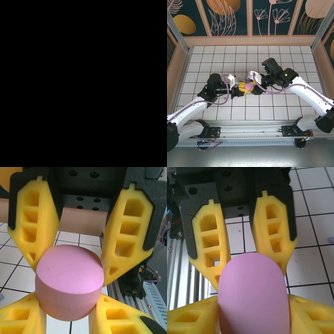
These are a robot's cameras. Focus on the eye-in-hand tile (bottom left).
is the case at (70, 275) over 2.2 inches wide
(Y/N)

N

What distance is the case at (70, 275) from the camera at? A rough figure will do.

3 inches

